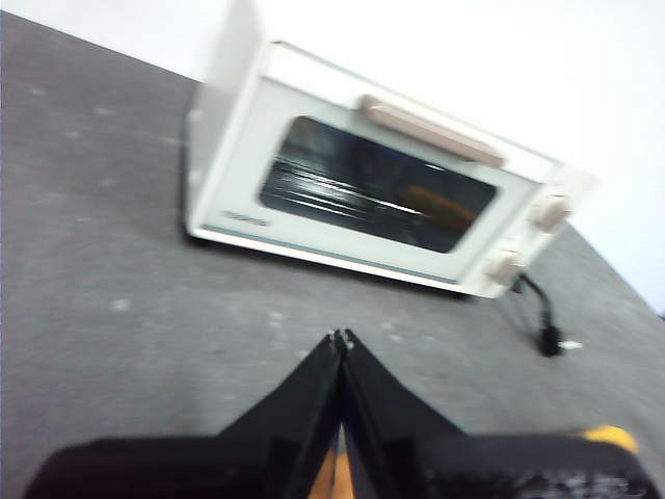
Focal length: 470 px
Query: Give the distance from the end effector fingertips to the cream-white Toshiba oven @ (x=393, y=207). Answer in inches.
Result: Estimated at 12.6 inches.
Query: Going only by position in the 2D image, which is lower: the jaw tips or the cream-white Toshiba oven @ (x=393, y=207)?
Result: The jaw tips are lower in the 2D image.
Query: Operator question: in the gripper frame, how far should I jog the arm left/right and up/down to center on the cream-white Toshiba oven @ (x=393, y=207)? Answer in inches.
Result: Move 1.9 inches right and 1.7 inches down.
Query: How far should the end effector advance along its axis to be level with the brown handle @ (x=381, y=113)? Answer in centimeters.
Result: 23.9 centimeters.
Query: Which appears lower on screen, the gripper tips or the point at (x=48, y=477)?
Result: In the frame, the point at (x=48, y=477) appears lower than the gripper tips.
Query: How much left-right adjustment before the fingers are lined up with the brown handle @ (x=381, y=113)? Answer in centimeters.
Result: About 2.8 centimeters right.
